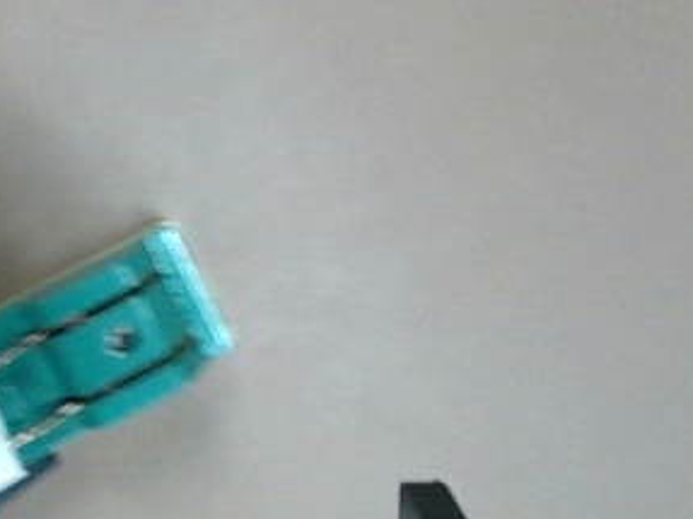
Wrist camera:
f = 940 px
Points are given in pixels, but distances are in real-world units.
The distance from the spot at [440, 498] to the spot at [440, 83] is 205 mm.
The camera sees the spot at [452, 179] at a depth of 333 mm.
Seen from the camera, the spot at [216, 505] lies at a depth of 319 mm.
The distance from the spot at [216, 505] to the spot at [293, 331] is 64 mm.
Along the camera's viewing axis, the spot at [440, 498] is 150 mm out.
Along the camera's viewing axis, the spot at [440, 83] is 329 mm out.
In this image, the depth of the spot at [293, 331] is roughly 321 mm.
